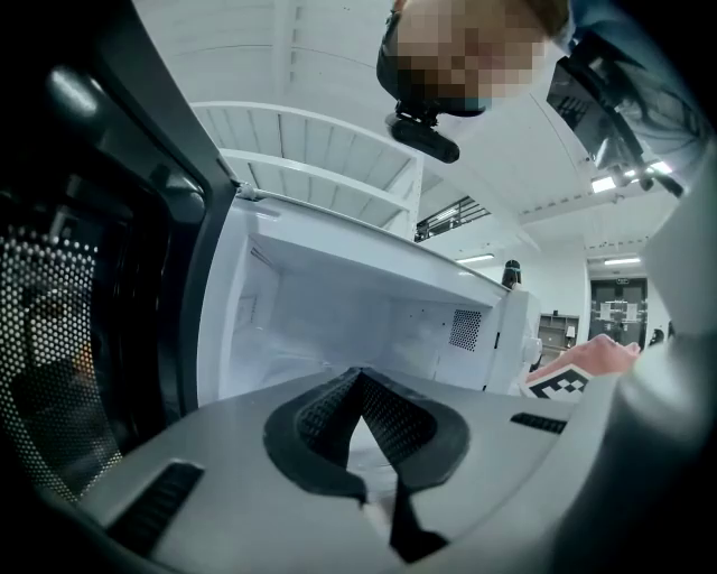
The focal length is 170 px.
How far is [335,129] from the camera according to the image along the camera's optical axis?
822mm

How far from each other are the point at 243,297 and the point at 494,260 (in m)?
4.92

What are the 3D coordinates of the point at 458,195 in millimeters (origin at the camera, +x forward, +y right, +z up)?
(3372, 2348, 2152)

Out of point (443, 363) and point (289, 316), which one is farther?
point (289, 316)

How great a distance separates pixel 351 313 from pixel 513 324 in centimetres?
31.3

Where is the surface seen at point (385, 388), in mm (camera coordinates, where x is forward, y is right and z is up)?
(80, 14, -53)

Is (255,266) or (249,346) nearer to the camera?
(255,266)

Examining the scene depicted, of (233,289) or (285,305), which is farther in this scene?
(285,305)

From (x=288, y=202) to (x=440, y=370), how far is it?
0.30 meters

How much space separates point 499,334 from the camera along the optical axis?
0.641 ft

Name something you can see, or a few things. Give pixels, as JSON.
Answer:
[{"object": "open door", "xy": [102, 280]}]

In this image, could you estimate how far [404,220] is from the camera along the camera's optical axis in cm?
94.1

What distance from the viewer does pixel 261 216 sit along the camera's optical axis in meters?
0.10

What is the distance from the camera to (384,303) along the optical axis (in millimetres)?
416

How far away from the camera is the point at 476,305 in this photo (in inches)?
7.96

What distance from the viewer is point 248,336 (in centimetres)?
24.3

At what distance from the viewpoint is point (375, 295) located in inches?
15.96

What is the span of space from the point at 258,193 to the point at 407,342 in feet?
1.12
